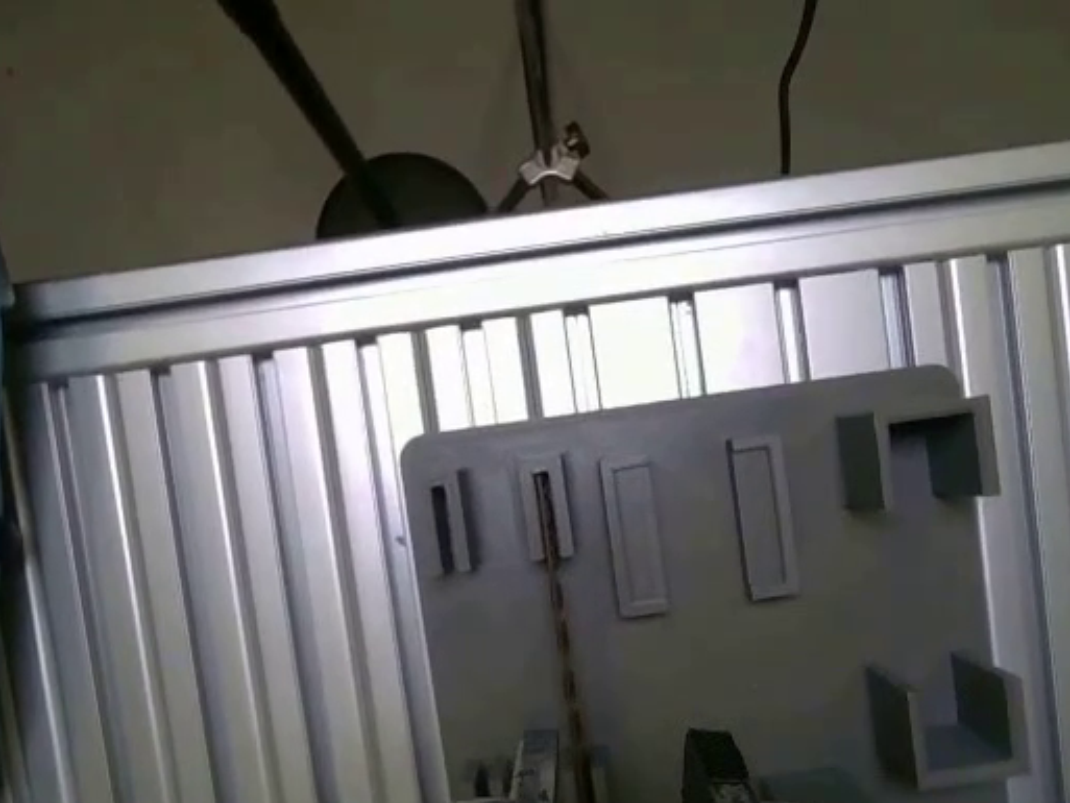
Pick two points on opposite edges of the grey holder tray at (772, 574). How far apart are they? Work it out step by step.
Physical span: about 20.7 cm
Opposite edges: (440, 718), (988, 642)
Span in the image = sqrt((988 - 440)^2 + (718 - 642)^2) = 553 px
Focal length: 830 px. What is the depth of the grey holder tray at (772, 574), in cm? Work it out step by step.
Distance from the camera = focal length * physical span / span in the image = 830 * 20.7 / 553 = 31.1 cm
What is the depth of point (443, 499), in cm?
29.0
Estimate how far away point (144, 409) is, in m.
0.312
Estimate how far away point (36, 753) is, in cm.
31.8
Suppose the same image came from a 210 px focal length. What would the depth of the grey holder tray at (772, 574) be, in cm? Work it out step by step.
Distance from the camera = focal length * physical span / span in the image = 210 * 20.7 / 553 = 7.9 cm
